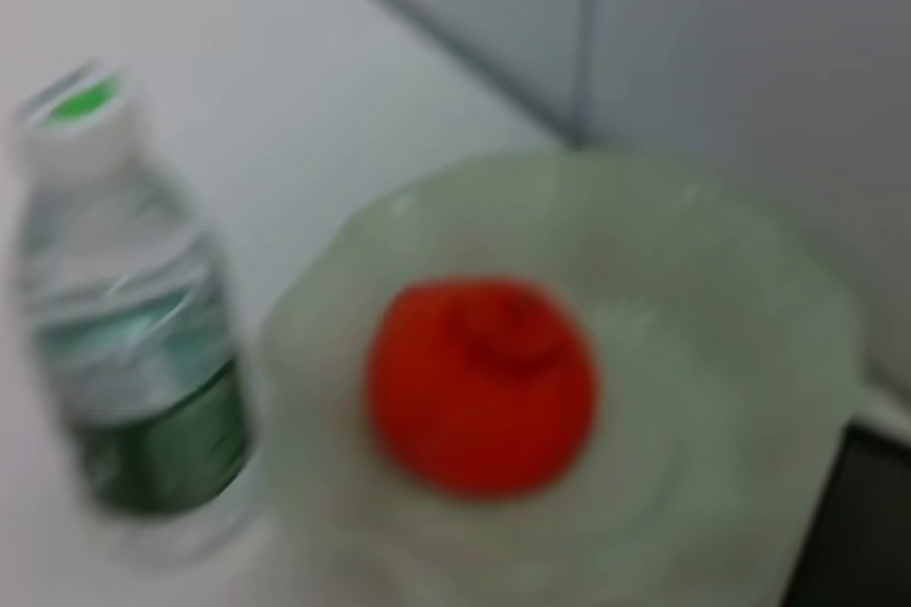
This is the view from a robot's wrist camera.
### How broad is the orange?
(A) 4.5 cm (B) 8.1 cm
B

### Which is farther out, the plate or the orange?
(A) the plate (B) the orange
A

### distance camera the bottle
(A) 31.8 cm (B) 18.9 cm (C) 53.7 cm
A

